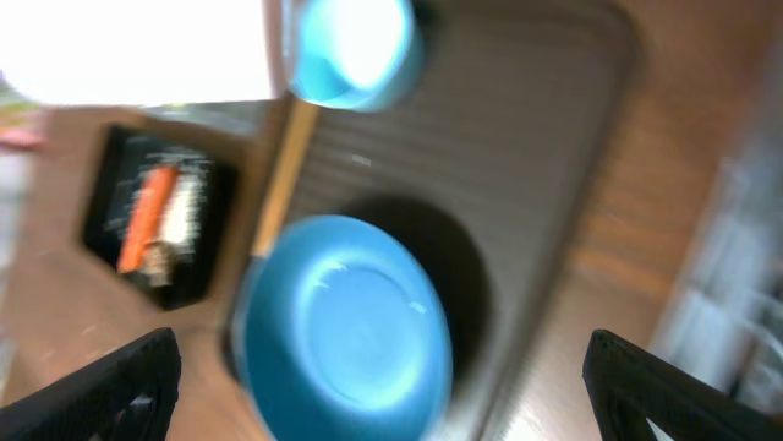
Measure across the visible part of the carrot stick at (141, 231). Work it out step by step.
Actual span ~ 15.0 cm
Edges: (127, 272), (165, 167)
Span in the image = sqrt((165 - 127)**2 + (272 - 167)**2) = 112 px
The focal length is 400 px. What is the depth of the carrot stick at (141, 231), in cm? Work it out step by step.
Depth = focal length * actual span / span in the image = 400 * 15.0 / 112 = 53.6 cm
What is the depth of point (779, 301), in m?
0.204
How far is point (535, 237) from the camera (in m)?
0.288
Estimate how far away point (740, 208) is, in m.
0.189
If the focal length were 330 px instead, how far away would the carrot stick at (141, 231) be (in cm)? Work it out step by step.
Depth = focal length * actual span / span in the image = 330 * 15.0 / 112 = 44.2 cm
